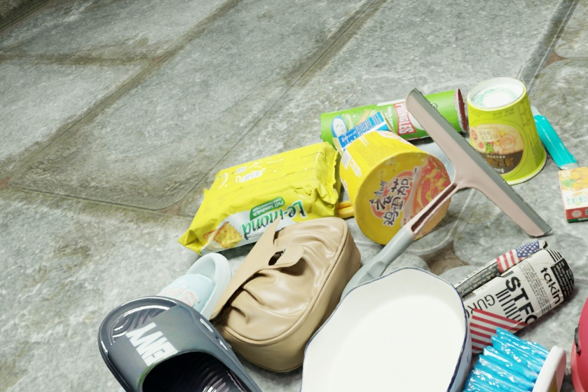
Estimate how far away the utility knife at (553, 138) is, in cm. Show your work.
Edge pixels: (530, 107), (573, 168)
True size parallel to the image plane ≈ 10.9 cm
Size in the image = √((573 - 530)² + (168 - 107)²) = 75 px
Focal length ≈ 640 px
Depth = focal length · true size / size in the image = 640 · 10.9 / 75 = 93.0 cm
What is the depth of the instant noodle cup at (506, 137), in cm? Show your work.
Edge pixels: (486, 79), (519, 183)
True size parallel to the image plane ≈ 15.4 cm
Size in the image = √((519 - 486)² + (183 - 79)²) = 109 px
Depth = focal length · true size / size in the image = 640 · 15.4 / 109 = 90.4 cm
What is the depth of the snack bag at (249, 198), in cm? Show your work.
Edge pixels: (178, 240), (340, 192)
True size parallel to the image plane ≈ 25.3 cm
Size in the image = √((340 - 178)² + (240 - 192)²) = 169 px
Depth = focal length · true size / size in the image = 640 · 25.3 / 169 = 95.8 cm
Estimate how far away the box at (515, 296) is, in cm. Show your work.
Edge pixels: (467, 319), (566, 261)
True size parallel to the image plane ≈ 13.1 cm
Size in the image = √((566 - 467)² + (319 - 261)²) = 115 px
Depth = focal length · true size / size in the image = 640 · 13.1 / 115 = 72.9 cm
